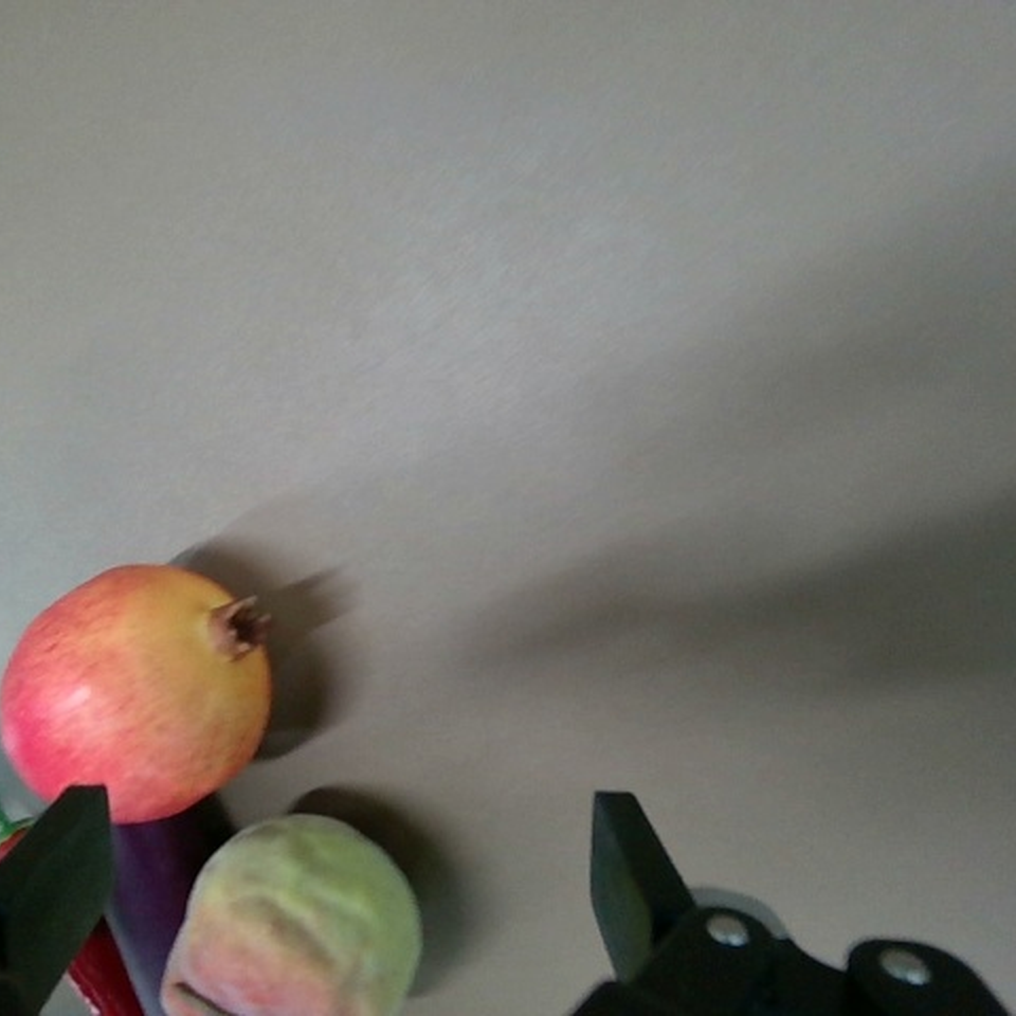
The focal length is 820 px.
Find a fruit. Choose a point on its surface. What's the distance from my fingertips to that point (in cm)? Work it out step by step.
Where the fingertips would meet: at (357, 809), depth ≈ 16.4 cm
Fruit: at (301, 926), depth ≈ 22.9 cm
Forward = object depth - fingertip depth = 22.9 - 16.4 = 6.5 cm
Right of the fingertips ≈ -2.0 cm
Down from the fingertips ≈ 5.7 cm
Total distance = √(forward² + right² + down²) = √(6.5² + (-2.0)² + 5.7²) = 8.9 cm
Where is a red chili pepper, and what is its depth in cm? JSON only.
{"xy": [98, 974], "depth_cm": 29.3}
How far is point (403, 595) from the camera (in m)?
0.26
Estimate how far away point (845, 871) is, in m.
0.22
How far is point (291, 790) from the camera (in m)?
0.29
